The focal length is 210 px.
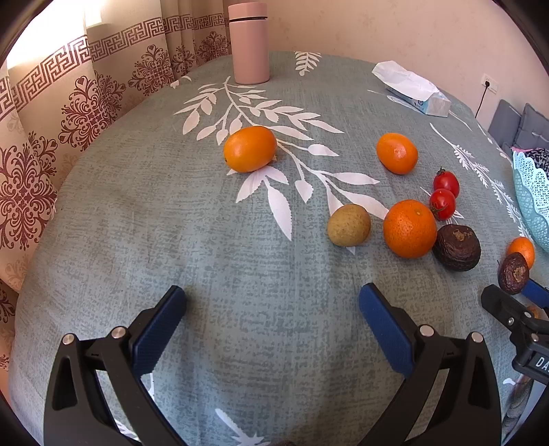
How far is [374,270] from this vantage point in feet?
0.389

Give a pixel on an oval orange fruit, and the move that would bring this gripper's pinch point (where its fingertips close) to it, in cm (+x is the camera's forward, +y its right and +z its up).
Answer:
(249,149), offset (2.0, -1.6, 9.3)

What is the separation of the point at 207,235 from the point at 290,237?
54 millimetres

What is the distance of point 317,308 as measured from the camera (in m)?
0.106

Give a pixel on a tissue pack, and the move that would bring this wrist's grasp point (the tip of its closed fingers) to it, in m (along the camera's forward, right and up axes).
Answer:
[417, 90], offset (0.115, 0.255, 0.274)

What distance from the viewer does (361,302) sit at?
10.3 cm

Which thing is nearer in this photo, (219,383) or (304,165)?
(219,383)

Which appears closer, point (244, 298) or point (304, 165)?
point (244, 298)

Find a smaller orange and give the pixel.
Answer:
[397, 153]

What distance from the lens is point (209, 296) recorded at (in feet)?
0.360

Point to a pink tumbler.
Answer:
[249,43]

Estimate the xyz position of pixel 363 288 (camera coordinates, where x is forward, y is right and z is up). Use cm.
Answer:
(10.3, 4.9, -3.3)

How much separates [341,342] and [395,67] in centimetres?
43.6

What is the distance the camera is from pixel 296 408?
7.5 cm

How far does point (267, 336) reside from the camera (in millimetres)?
98

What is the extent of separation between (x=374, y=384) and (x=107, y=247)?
18.9 cm

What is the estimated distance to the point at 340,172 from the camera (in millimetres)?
172

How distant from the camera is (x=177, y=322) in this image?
0.305ft

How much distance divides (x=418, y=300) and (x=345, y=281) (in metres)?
0.053

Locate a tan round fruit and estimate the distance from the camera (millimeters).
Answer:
(349, 224), 117 millimeters

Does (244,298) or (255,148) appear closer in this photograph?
(244,298)

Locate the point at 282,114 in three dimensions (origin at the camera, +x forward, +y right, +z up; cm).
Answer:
(23.0, 1.3, 13.6)

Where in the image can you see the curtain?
(69, 103)
